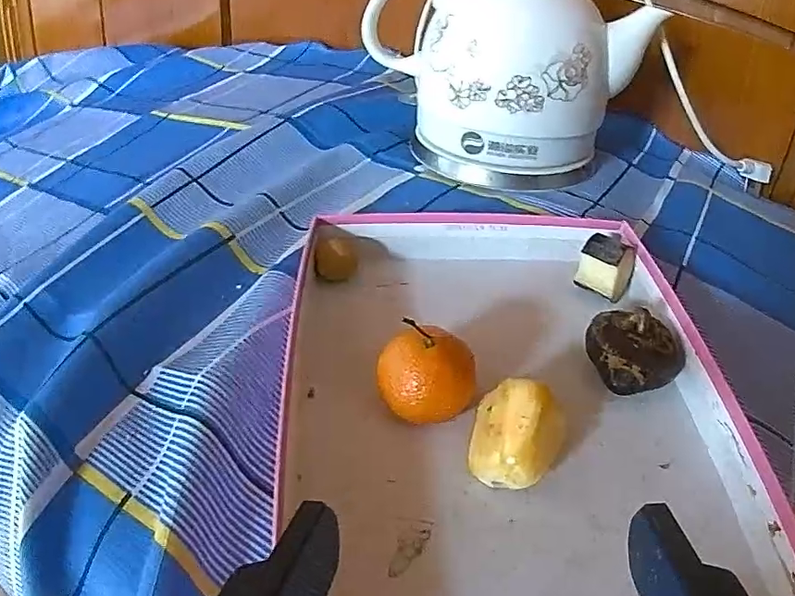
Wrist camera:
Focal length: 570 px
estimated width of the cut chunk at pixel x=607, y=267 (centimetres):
3.2
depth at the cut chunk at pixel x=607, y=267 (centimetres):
30.2
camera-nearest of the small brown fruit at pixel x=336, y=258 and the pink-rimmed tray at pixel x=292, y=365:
pink-rimmed tray
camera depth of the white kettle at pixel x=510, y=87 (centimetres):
35.9
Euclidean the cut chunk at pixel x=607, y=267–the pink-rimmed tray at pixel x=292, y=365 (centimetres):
17.2
